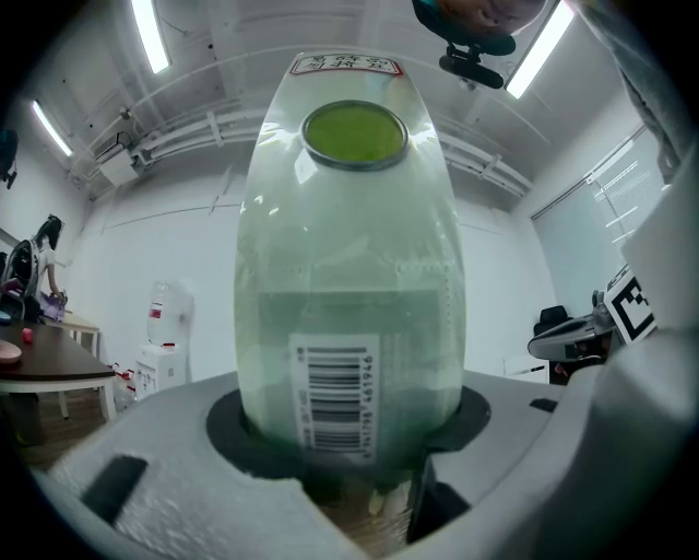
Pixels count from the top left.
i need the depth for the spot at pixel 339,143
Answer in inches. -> 3 in
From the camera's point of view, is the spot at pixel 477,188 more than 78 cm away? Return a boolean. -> True
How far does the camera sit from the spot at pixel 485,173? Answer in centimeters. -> 145 cm
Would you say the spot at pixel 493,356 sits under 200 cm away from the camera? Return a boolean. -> True
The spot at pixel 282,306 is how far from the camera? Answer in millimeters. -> 63 mm
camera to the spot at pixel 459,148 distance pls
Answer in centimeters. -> 128 cm
